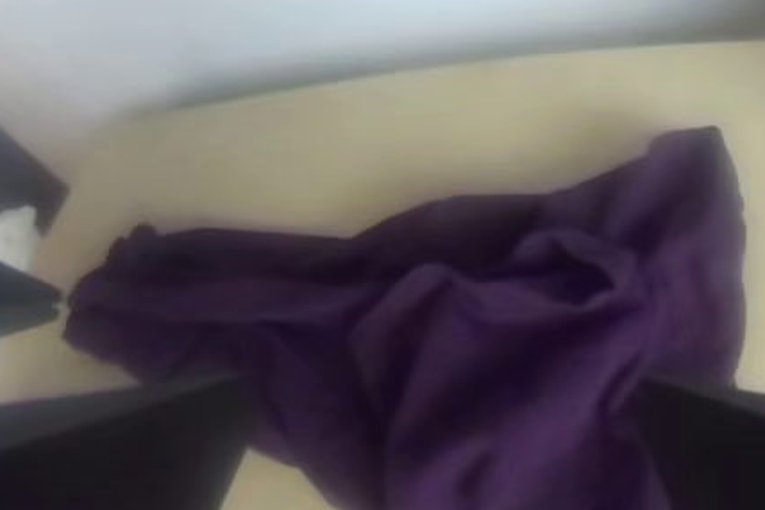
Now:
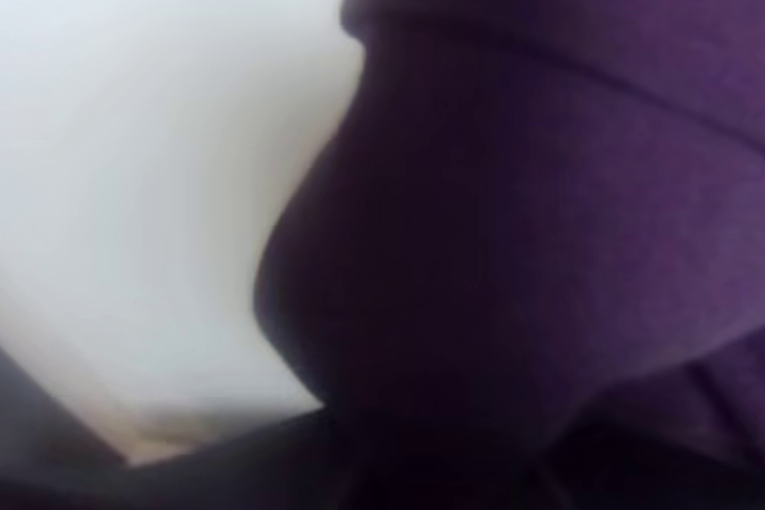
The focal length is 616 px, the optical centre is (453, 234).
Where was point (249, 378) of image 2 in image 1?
[228, 33]
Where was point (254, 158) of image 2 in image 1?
out of view
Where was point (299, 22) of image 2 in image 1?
out of view
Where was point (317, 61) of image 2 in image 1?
out of view
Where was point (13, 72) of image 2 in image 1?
out of view
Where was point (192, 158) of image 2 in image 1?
out of view
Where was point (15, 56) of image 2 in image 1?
out of view
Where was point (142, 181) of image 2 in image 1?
out of view
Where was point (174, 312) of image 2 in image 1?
out of view
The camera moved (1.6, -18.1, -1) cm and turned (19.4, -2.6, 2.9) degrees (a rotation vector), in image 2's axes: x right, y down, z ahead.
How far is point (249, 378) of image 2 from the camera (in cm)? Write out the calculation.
In image 1: (228, 33)
Lens distortion: too large to triangulate
Depth ~ 78.0 cm
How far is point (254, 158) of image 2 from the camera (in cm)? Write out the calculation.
In image 1: out of view, so can't triangulate
Depth ~ 49.7 cm
